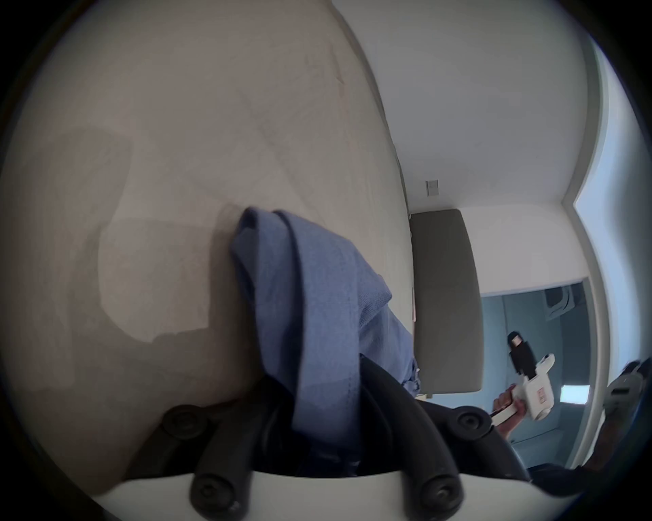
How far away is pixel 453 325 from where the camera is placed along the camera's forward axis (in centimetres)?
106.5

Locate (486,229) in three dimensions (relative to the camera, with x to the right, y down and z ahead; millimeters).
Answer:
(1388, -279, 1285)

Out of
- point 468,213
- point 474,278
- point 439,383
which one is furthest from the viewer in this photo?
point 468,213

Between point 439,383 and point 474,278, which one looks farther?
point 474,278

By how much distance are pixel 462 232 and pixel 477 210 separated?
0.36 m

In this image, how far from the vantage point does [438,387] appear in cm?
91.0

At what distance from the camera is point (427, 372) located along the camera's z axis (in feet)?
3.27

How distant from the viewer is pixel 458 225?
138.7 cm

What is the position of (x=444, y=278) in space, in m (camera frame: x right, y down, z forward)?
(0.864, 0.126, 1.248)

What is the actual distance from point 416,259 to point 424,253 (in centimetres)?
8.3

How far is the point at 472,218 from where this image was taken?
138.9cm

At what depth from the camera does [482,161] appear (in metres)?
1.01

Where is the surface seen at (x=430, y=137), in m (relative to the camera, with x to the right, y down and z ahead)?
(0.707, -0.841, 1.012)

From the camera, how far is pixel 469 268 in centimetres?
118.5

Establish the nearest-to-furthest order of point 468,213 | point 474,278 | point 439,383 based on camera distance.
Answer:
point 439,383, point 474,278, point 468,213

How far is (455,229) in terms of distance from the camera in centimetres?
138.3

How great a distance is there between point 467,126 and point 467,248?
0.91 m

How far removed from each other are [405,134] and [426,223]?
80.0 cm

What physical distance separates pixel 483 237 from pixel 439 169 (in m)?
0.69

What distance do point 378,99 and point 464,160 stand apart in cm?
82.6

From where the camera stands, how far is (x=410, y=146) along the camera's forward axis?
111.9 cm
